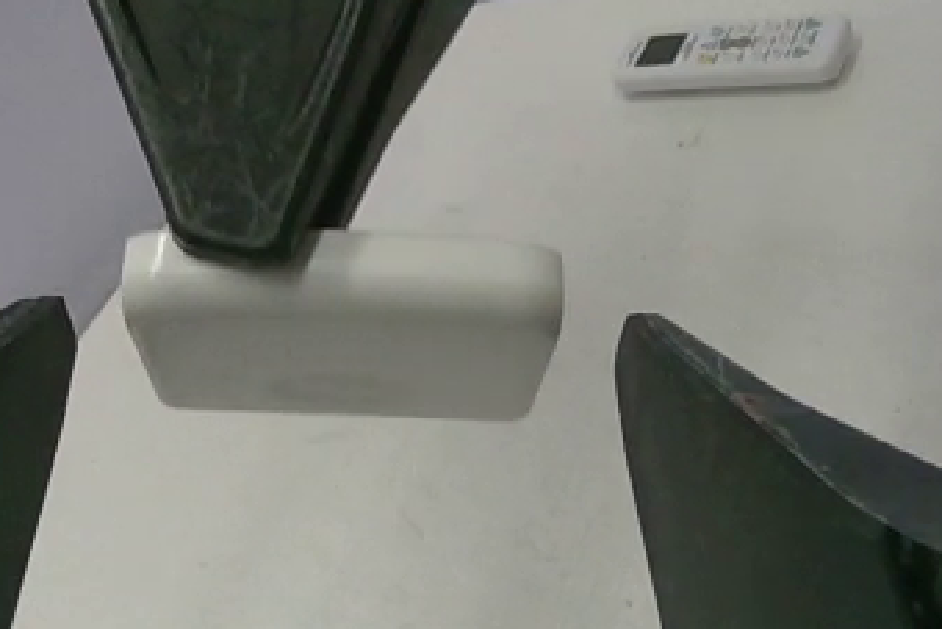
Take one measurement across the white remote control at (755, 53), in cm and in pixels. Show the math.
Physical size ≈ 13.3 cm
Endpoints: (617, 61), (850, 48)
Size in the image = √((850 - 617)² + (61 - 48)²) = 233 px
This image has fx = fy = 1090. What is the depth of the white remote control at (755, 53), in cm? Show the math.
Depth = focal length × physical size / size in the image = 1090 × 13.3 / 233 = 62.2 cm
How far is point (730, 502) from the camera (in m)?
0.101
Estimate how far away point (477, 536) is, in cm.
47.2
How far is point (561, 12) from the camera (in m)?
0.775
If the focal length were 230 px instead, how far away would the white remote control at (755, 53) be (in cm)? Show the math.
Depth = focal length × physical size / size in the image = 230 × 13.3 / 233 = 13.1 cm
